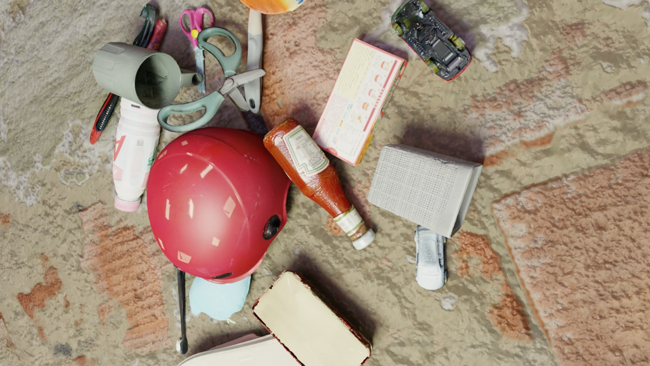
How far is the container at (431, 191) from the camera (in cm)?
58.9
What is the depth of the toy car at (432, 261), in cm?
62.2
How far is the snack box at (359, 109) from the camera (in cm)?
64.2
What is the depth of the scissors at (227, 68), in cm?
67.3
